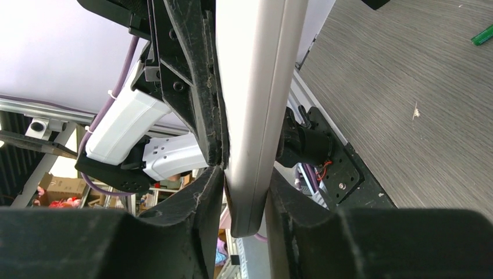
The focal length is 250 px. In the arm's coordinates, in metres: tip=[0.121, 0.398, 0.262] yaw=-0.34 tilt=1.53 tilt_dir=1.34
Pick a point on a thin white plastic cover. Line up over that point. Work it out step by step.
Thin white plastic cover: at (259, 28)
Going straight down, the gripper lands at: (489, 216)
Gap right in the image ≈ 0.091 m, after correcting for the viewing angle (in raw pixels, the point is left of the landing spot)
Gap up in the image ≈ -0.008 m, after correcting for the viewing angle (in raw pixels, the point is above the landing spot)
Image right, in the arm's axes = (cos(yaw), sin(yaw)) = (cos(-0.34), sin(-0.34)) = (0.943, -0.333)
Image up, in the arm's axes = (-sin(yaw), cos(yaw)) = (0.333, 0.943)
Move = gap right · image right + gap up · image up = 0.091 · (0.943, -0.333) + (-0.008) · (0.333, 0.943) = (0.083, -0.038) m
Goal = tip + move = (0.121, 0.398) + (0.083, -0.038) = (0.204, 0.360) m
Distance to move = √(0.083² + (-0.038)²) = 0.091 m
Lined up already (within 0.02 m)? 0.091 ≥ 0.02, so no
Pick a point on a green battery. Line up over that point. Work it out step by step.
Green battery: at (478, 43)
Going straight down, the gripper lands at: (489, 216)
Gap right in the image ≈ 0.069 m, after correcting for the viewing angle (in raw pixels, the point is left of the landing spot)
Gap up in the image ≈ 0.158 m
Image right, in the arm's axes = (cos(yaw), sin(yaw)) = (cos(-0.34), sin(-0.34)) = (0.943, -0.333)
Image up, in the arm's axes = (-sin(yaw), cos(yaw)) = (0.333, 0.943)
Move = gap right · image right + gap up · image up = 0.069 · (0.943, -0.333) + 0.158 · (0.333, 0.943) = (0.118, 0.126) m
Goal = tip + move = (0.121, 0.398) + (0.118, 0.126) = (0.239, 0.524) m
Distance to move = √(0.118² + 0.126²) = 0.173 m
Lined up already (within 0.02 m)? 0.173 ≥ 0.02, so no
